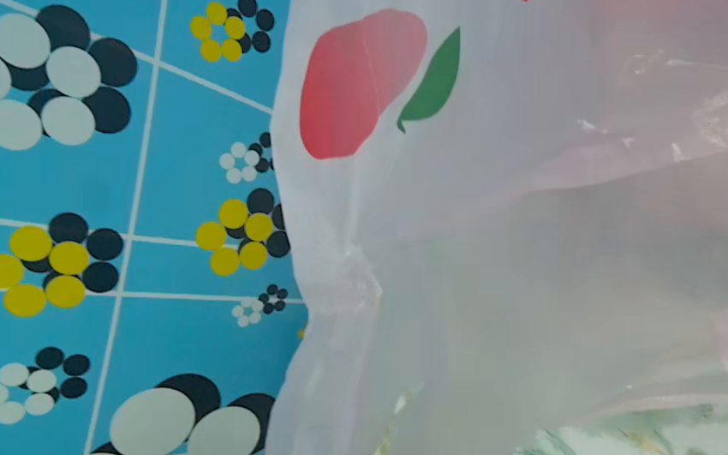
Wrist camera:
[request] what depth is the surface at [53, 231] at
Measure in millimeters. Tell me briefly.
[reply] The surface at [53, 231] appears at a camera distance of 541 mm.
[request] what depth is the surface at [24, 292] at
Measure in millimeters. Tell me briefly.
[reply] The surface at [24, 292] appears at a camera distance of 543 mm.
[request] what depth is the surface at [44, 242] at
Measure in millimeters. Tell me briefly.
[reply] The surface at [44, 242] appears at a camera distance of 540 mm.
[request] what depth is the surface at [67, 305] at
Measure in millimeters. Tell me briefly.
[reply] The surface at [67, 305] appears at a camera distance of 560 mm.
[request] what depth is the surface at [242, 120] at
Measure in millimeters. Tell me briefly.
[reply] The surface at [242, 120] appears at a camera distance of 589 mm.
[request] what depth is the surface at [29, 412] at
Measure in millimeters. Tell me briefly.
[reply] The surface at [29, 412] appears at a camera distance of 568 mm.
